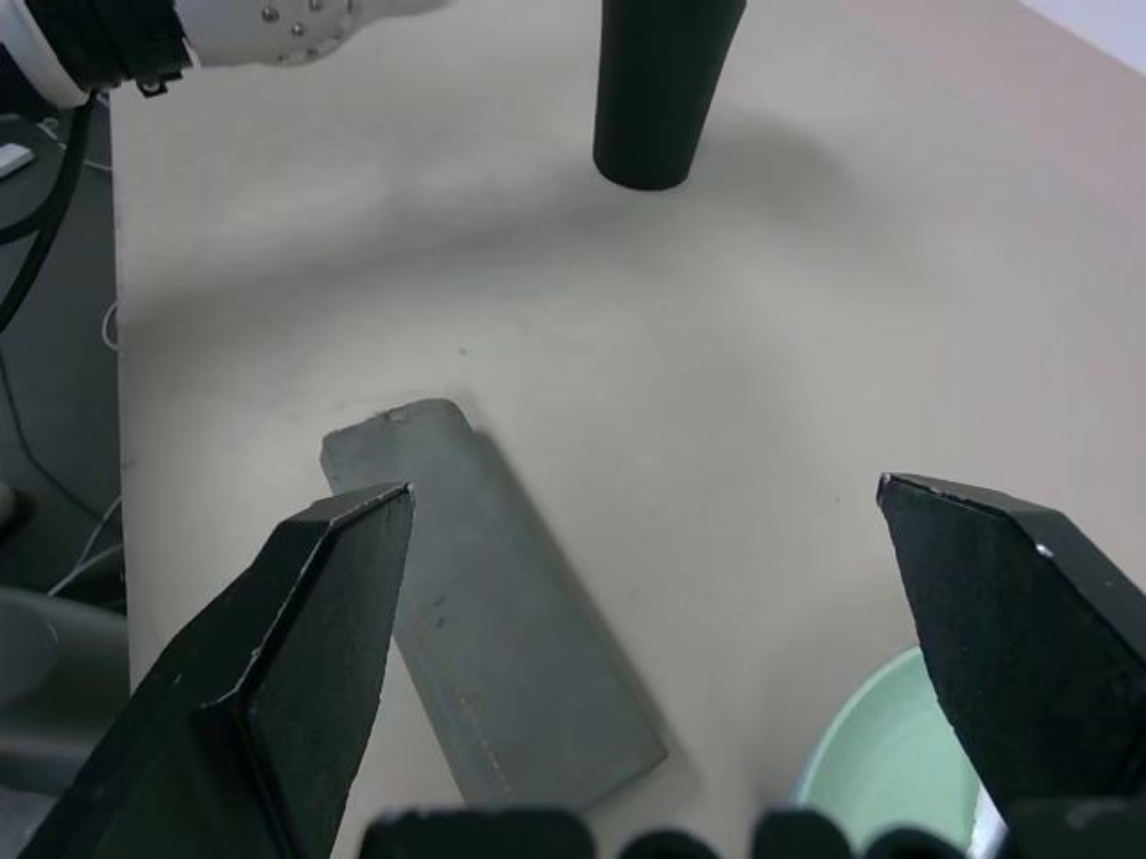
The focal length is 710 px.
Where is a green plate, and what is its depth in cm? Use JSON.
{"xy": [889, 768], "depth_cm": 20.8}
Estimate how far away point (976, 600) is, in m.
0.080
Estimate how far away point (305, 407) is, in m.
0.295
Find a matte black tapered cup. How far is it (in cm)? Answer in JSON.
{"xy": [663, 45], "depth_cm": 33.4}
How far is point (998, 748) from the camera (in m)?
0.076
